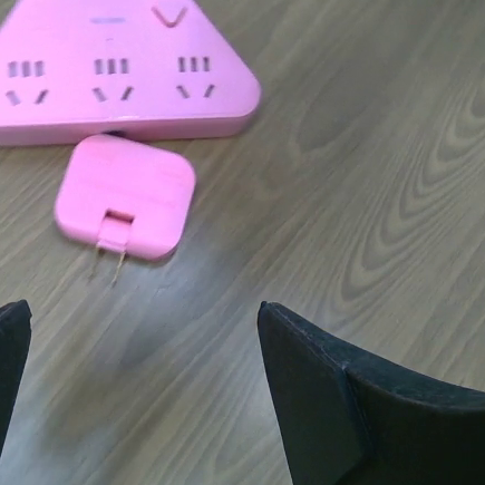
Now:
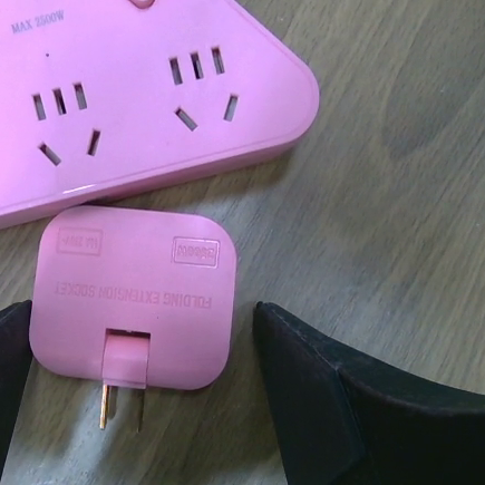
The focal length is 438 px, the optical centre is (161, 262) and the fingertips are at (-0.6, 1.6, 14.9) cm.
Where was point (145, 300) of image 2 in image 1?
[135, 196]
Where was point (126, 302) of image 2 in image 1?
[122, 195]
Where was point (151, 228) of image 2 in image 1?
[146, 155]
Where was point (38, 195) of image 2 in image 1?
[88, 116]
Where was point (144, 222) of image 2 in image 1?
[143, 151]
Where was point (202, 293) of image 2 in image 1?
[170, 199]
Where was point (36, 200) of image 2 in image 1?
[86, 119]
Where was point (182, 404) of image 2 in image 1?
[148, 275]
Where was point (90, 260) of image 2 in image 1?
[105, 166]
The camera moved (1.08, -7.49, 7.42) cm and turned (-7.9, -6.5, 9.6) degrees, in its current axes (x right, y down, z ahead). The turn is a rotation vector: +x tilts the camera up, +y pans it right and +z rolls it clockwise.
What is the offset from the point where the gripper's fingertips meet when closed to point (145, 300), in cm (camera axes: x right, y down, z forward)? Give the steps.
In image 1: (135, 196)
Lens distortion: small
Without the rotation = (135, 196) rotated by (7.9, 6.5, -9.6) degrees = (168, 134)
Parallax in y = 134 - 300 = -166 px
Pixels from centre = 134 - 262 = -128 px
Depth = (focal length * move down - pixels from centre * move ahead) / parallax = (438 * (-7.49) - (-128) * 7.42) / (-166) = (-3280.62 - (-949.76)) / (-166) = -2330.86 / (-166) = 14.0 cm
Right of the camera = (x - centre x) * depth / focal length = (145 - 161) * 14.0 / 438 = -0.5 cm
Down from the camera = (y - centre y) * depth / focal length = (300 - 262) * 14.0 / 438 = 1.2 cm
Offset = (right, down, depth) - fingertips = (-0.5, 1.2, 14.0) - (-0.6, 1.6, 14.9) = (0.1, -0.4, -0.9) cm
Would the fingertips close on that exact spot? maybe
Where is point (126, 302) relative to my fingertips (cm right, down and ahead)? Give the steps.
In image 1: (122, 195)
Lens distortion: small
Without the rotation = (122, 195) rotated by (7.9, 6.5, -9.6) degrees = (155, 136)
Parallax in y = 136 - 302 = -166 px
Pixels from centre = 136 - 262 = -126 px
Depth = (focal length * move down - pixels from centre * move ahead) / parallax = (438 * (-7.49) - (-126) * 7.42) / (-166) = (-3280.62 - (-934.92)) / (-166) = -2345.7 / (-166) = 14.1 cm
Right of the camera = (x - centre x) * depth / focal length = (126 - 161) * 14.1 / 438 = -1.1 cm
Down from the camera = (y - centre y) * depth / focal length = (302 - 262) * 14.1 / 438 = 1.3 cm
Offset = (right, down, depth) - fingertips = (-1.1, 1.3, 14.1) - (-0.6, 1.6, 14.9) = (-0.5, -0.3, -0.8) cm
Would the fingertips close on that exact spot? yes
